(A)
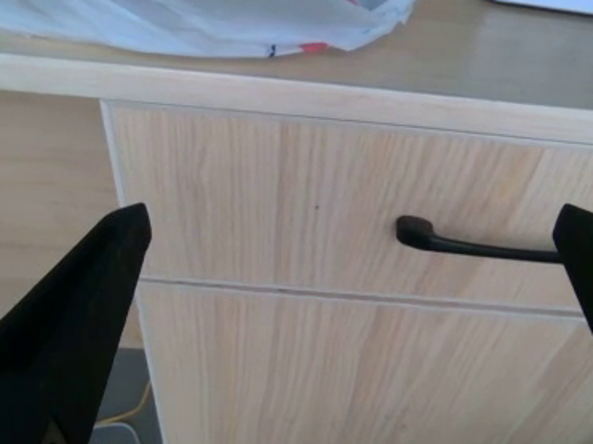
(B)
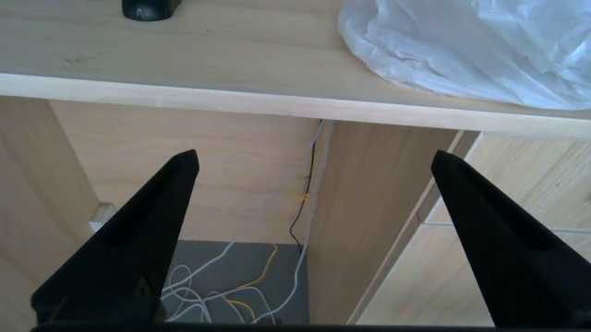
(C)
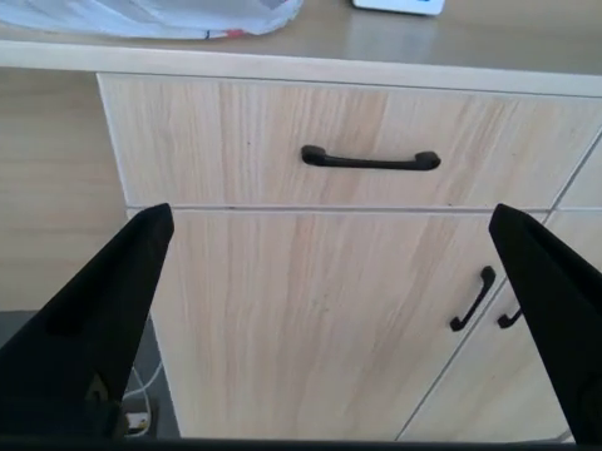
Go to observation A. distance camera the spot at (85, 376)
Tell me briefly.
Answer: About 0.091m.
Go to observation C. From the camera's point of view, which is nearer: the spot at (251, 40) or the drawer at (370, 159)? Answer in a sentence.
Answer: The spot at (251, 40) is closest.
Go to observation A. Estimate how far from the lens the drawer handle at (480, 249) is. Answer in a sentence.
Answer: Its depth is about 0.311m.
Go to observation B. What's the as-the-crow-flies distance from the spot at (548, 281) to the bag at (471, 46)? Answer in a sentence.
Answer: That's roughly 0.226m.
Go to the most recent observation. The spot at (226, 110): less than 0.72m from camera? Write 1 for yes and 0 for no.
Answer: 1
